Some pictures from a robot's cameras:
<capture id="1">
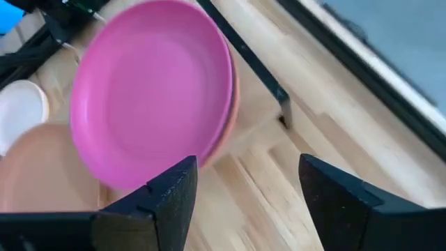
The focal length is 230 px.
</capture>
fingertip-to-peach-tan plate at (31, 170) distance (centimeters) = 36.2
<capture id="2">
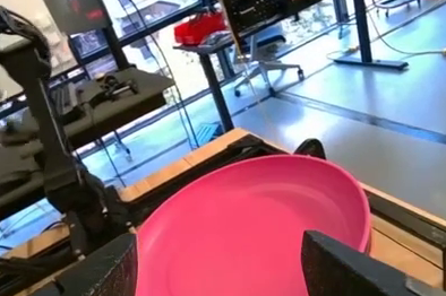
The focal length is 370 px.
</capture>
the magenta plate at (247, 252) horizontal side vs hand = right
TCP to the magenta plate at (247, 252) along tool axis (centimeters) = 16.1
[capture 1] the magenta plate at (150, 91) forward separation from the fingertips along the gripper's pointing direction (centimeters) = 15.0
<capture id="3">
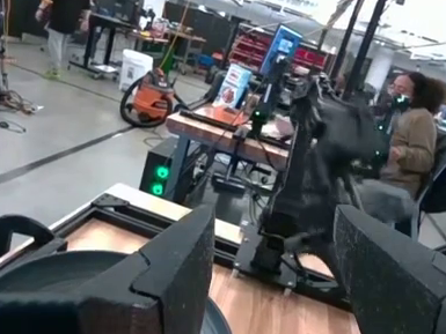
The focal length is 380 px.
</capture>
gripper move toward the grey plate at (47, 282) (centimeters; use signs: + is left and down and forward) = +18.3, +15.8, +17.0
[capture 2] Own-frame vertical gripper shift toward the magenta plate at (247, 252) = down
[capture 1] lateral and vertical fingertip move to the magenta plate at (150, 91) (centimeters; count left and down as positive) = +9.6, -0.3
